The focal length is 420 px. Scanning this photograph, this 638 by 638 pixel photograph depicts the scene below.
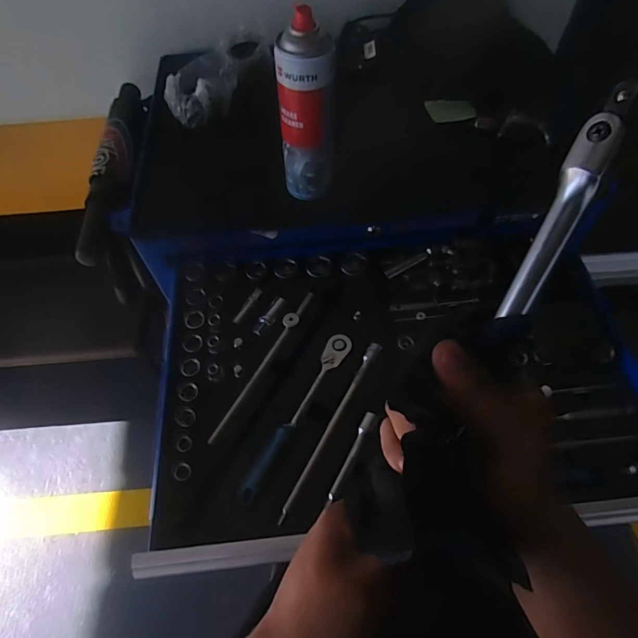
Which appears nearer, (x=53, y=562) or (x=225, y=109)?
(x=225, y=109)

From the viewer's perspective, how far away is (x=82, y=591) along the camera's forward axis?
1.126 m

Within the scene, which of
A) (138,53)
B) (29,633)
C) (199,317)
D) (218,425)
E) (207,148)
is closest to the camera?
(218,425)

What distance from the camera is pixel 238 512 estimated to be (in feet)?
1.474

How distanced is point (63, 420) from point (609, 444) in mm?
1990

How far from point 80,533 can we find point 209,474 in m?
1.018

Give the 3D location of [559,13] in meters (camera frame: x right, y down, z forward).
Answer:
(0.449, -0.572, 0.779)

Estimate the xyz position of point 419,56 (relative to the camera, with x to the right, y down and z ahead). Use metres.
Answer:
(0.170, -0.442, 0.703)

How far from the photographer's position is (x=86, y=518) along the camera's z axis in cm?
123.5

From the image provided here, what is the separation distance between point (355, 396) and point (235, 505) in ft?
0.587

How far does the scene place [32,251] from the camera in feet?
5.354

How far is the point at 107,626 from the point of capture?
1.090m

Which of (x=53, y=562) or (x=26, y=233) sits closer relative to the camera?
(x=53, y=562)

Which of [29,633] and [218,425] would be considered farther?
[29,633]

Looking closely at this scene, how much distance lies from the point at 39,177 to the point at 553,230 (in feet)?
5.545

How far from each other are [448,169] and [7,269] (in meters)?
1.704

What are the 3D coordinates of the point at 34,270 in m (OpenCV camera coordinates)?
(-1.136, -0.194, 1.660)

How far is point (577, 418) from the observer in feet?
1.643

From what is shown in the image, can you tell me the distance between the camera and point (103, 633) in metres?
1.086

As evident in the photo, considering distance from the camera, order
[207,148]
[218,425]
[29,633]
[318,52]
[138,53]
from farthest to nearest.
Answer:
1. [29,633]
2. [138,53]
3. [207,148]
4. [218,425]
5. [318,52]

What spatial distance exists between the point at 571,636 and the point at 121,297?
91.8 centimetres

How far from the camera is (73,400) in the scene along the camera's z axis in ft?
5.985

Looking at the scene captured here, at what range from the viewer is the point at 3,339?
64.30 inches
